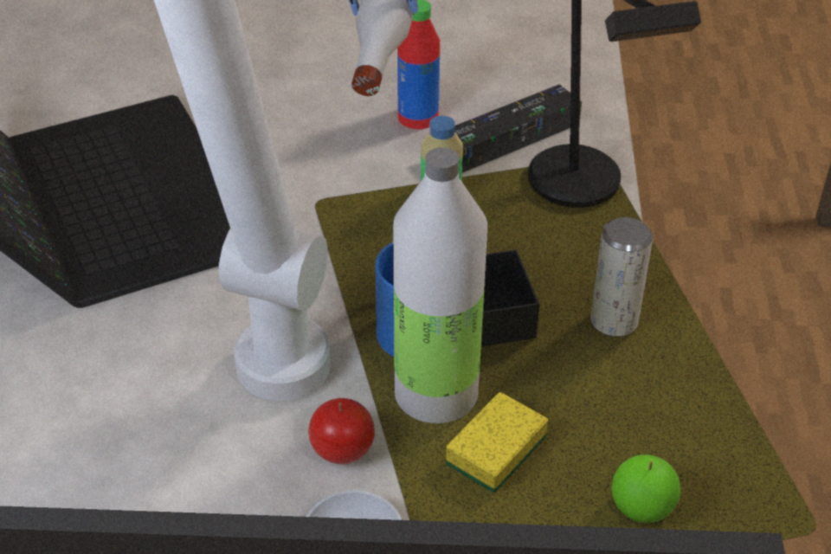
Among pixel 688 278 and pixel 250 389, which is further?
pixel 688 278

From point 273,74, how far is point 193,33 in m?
0.829

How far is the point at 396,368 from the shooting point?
134.3 cm

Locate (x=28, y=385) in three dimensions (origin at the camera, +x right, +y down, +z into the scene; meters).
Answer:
(-0.410, 0.115, 1.389)

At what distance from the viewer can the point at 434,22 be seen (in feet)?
6.281

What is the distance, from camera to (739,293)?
263.9 centimetres

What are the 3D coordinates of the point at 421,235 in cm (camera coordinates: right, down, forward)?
(0.6, -3.8, 119.3)

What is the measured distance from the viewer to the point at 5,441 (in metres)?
1.333

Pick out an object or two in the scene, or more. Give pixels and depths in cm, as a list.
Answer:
- box (514, 126): 166.6 cm

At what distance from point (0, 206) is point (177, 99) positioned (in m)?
0.368

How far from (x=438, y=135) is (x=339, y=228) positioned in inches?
6.43

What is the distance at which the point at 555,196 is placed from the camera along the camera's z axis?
1.600 m

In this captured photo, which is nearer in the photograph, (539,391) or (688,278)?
(539,391)

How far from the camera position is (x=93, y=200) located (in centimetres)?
159.3

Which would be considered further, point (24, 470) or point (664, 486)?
point (24, 470)

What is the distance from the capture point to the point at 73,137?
1688mm

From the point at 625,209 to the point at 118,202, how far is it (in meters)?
0.618

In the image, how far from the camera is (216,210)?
1.582m
